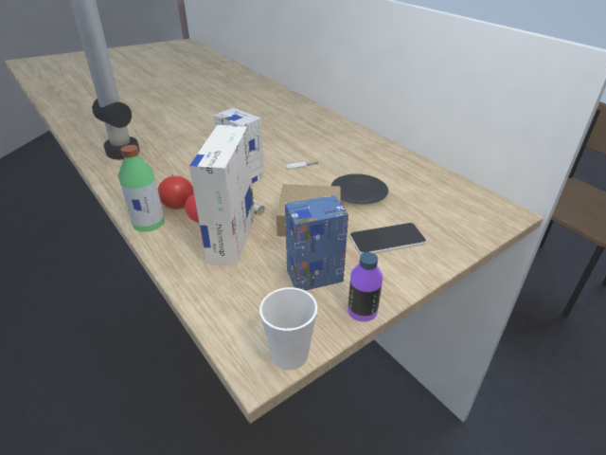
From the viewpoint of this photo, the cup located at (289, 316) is 0.69 m away.
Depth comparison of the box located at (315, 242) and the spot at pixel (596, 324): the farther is the spot at pixel (596, 324).
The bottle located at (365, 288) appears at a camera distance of 0.70 m.
